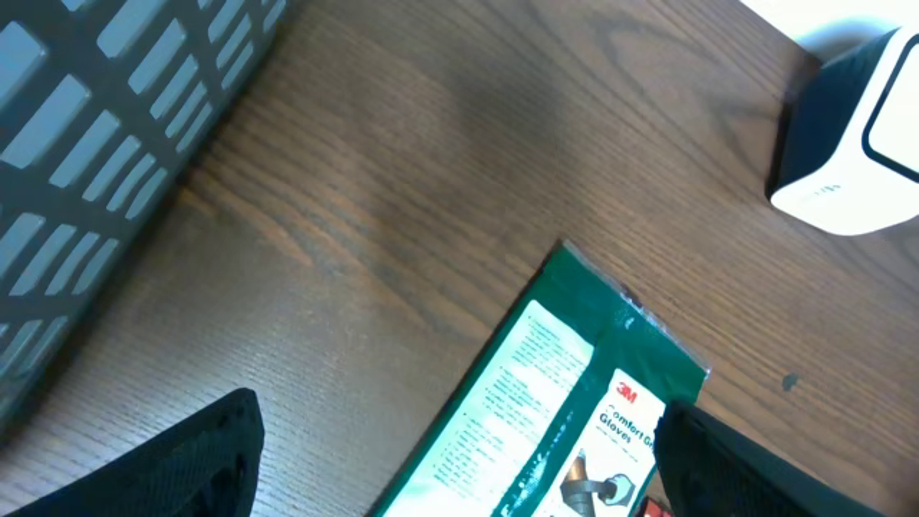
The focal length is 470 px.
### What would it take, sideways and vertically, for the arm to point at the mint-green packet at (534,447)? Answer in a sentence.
Centering the claw on the mint-green packet means moving it 4.1 cm right and 14.3 cm down.

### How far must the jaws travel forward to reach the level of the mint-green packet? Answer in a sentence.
In the gripper's forward direction, the gap from the tips to the mint-green packet measures 12.3 cm.

